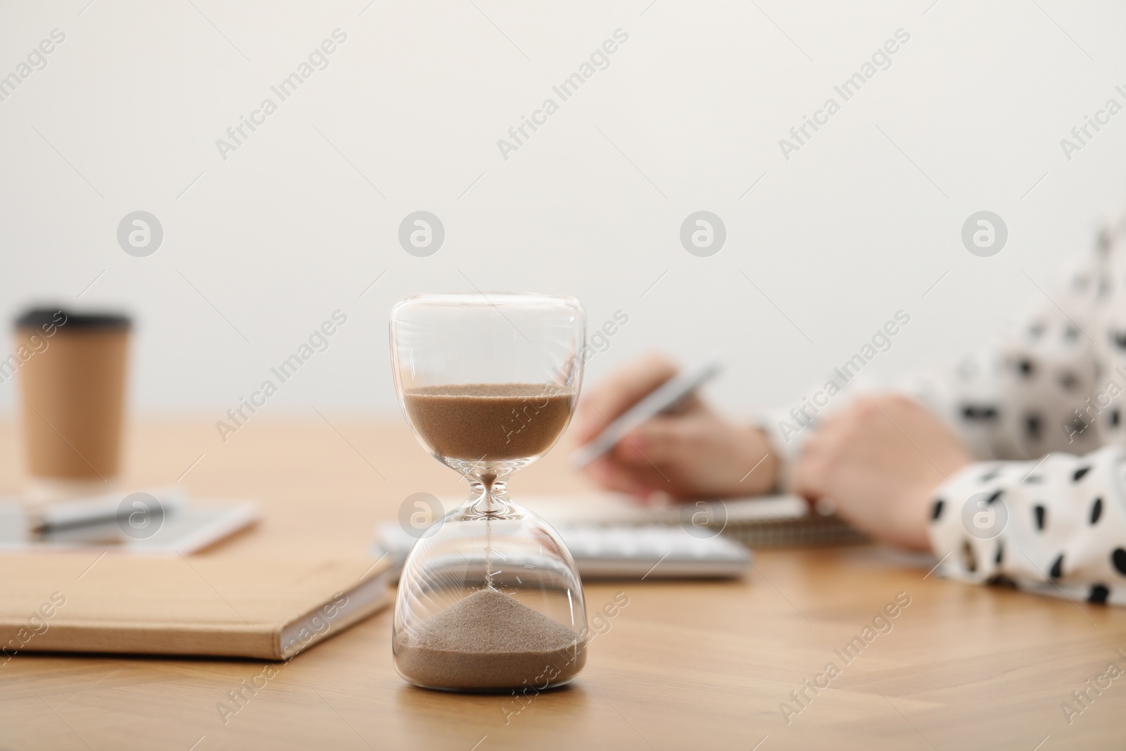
In this photo, of the pen at x=647, y=410 and the lower bulb of hourglass at x=490, y=602, the one closer to the camera is the lower bulb of hourglass.
The paper coffee cup is at a depth of 40.3 in.
The vector from the pen at x=647, y=410 to the hourglass at x=489, y=543 has a length of 14.9 in.
